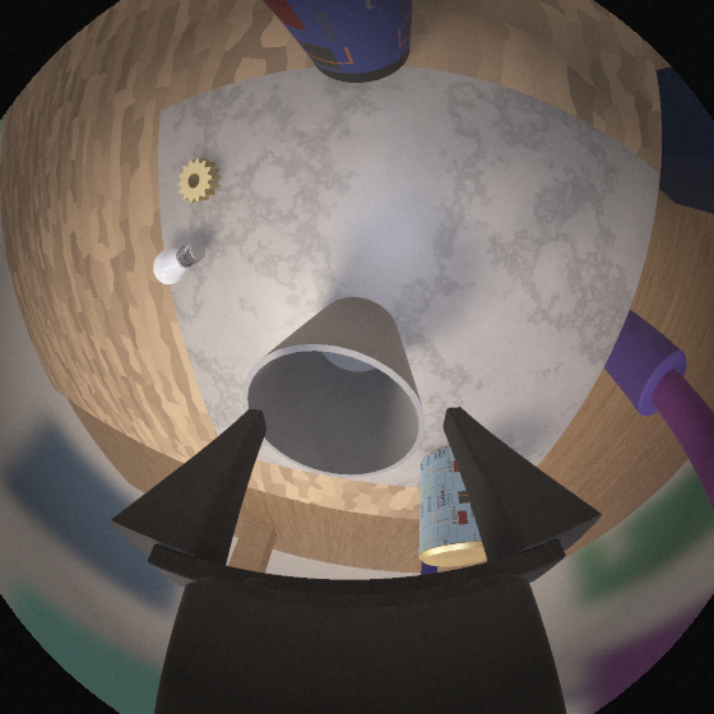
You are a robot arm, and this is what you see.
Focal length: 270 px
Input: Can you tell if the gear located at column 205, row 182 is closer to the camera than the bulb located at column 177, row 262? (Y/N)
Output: Y.
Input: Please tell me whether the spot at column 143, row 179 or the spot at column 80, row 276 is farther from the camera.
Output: The spot at column 80, row 276 is the farther one.
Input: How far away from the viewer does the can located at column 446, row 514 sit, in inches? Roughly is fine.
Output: It's about 7in away.
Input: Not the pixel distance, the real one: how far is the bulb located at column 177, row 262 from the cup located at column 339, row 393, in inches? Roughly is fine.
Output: That's roughly 6in.
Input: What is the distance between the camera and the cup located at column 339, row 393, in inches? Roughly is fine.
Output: Close to 8in.
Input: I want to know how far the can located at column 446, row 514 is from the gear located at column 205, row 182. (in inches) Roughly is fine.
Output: My estimate is 12in.
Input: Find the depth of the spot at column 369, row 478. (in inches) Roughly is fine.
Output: The spot at column 369, row 478 sits about 12in away.
